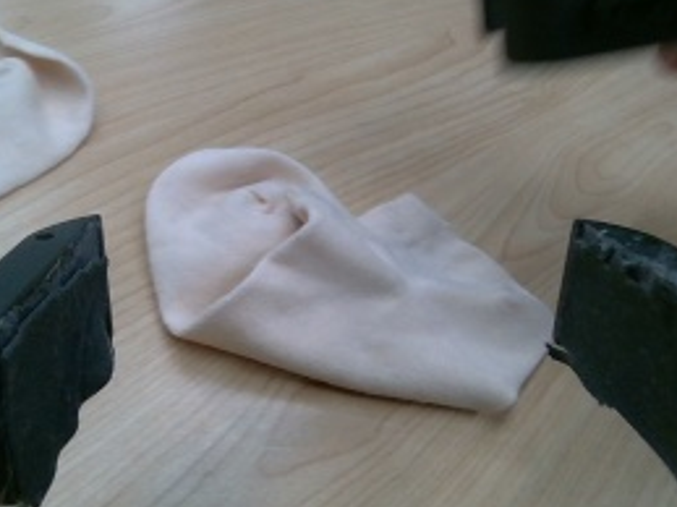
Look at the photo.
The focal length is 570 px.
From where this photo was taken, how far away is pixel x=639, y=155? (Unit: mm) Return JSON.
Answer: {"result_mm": 315}
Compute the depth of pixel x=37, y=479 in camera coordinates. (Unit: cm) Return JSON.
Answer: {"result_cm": 7.0}
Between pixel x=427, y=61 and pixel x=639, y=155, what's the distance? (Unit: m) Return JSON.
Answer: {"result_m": 0.122}
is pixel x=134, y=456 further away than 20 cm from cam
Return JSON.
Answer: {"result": false}
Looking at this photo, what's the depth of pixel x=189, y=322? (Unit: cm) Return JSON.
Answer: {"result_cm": 15.5}
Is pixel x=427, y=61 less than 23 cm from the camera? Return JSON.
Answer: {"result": false}
